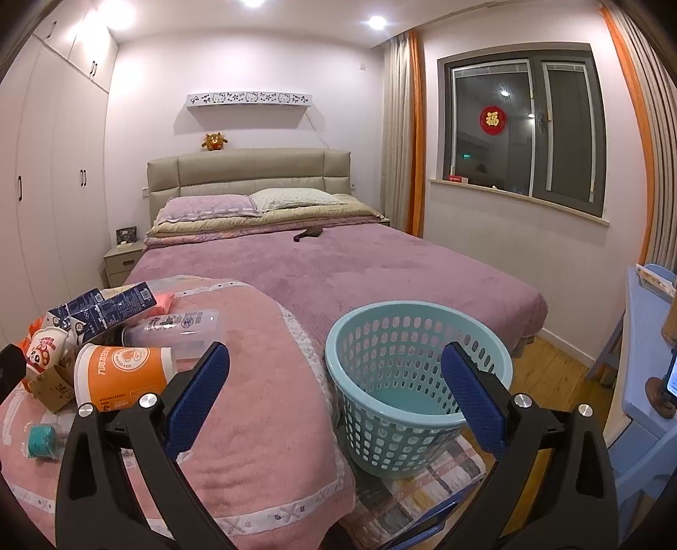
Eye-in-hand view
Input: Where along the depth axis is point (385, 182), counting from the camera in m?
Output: 2.69
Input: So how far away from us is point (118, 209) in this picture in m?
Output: 1.70
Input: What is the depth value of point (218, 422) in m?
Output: 0.20
